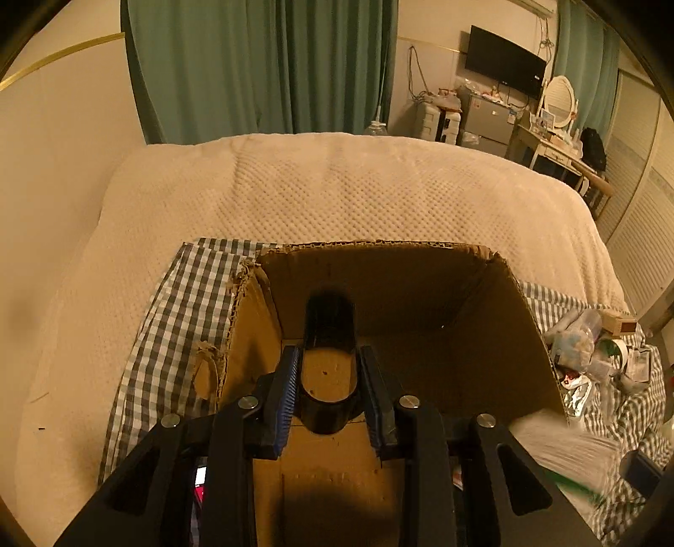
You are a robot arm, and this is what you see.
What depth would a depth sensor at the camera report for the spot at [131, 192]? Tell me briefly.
Roughly 41.2 cm.
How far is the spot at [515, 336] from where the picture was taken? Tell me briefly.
Close to 16.7 cm.
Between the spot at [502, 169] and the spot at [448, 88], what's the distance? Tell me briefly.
I get 166.6 cm.
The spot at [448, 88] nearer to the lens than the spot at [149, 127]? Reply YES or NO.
NO
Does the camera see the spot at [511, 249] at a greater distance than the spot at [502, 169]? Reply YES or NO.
NO
